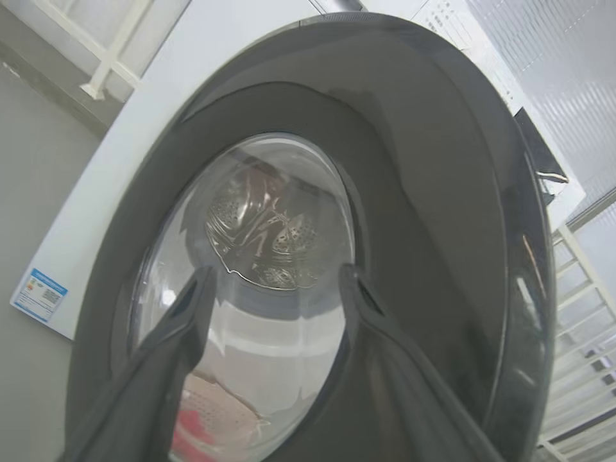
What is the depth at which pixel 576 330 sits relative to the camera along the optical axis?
1.78 metres

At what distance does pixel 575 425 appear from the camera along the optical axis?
2163 millimetres

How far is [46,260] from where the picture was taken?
468 millimetres

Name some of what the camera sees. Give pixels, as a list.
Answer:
- washing machine door [431, 193]

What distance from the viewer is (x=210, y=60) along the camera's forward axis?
362 millimetres

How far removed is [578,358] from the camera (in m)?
1.88

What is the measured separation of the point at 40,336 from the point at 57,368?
2.79 inches

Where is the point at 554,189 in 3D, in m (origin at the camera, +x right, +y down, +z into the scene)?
(0.368, -0.062, 0.497)

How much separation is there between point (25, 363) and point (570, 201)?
3.025ft

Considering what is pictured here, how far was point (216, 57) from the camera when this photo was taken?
0.36 meters

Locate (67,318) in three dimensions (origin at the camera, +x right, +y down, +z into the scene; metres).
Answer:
(-0.432, 0.159, 0.522)

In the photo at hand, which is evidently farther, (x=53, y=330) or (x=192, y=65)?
(x=53, y=330)

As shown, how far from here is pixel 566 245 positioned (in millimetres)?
1534

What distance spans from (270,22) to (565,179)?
478 mm

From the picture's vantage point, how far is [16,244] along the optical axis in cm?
59.4

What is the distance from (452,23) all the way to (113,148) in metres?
0.46
